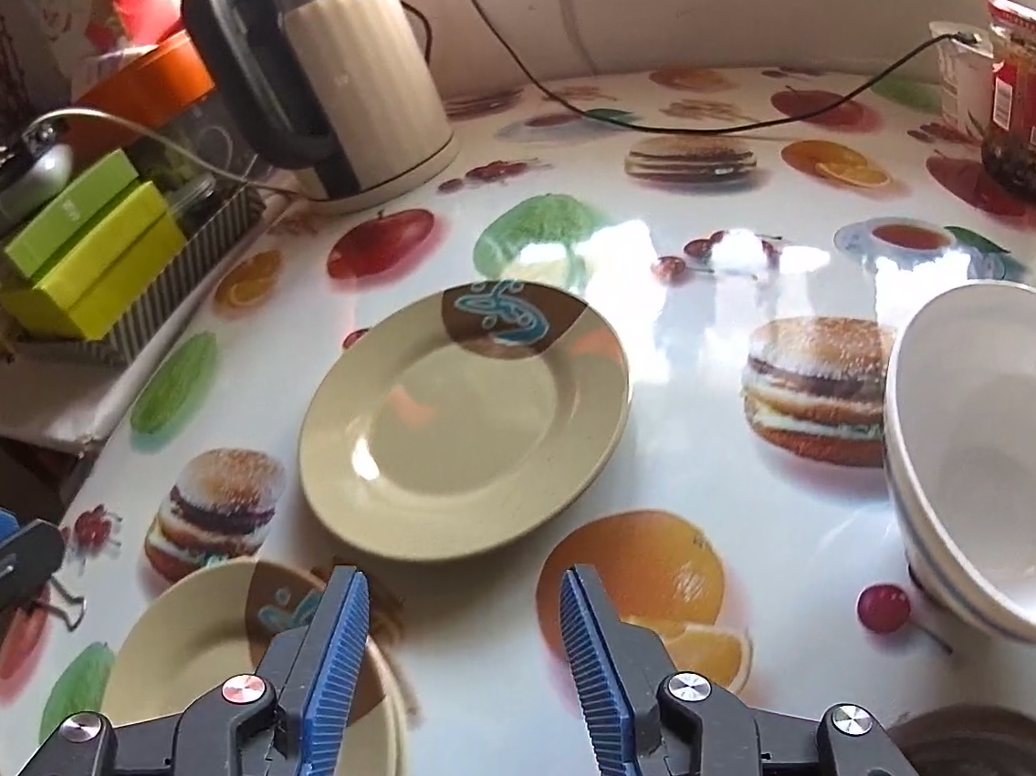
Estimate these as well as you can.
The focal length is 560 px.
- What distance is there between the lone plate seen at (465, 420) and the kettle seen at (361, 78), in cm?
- 28.7 cm.
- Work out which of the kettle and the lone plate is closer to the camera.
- The lone plate.
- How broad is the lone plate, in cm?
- 14.5 cm.
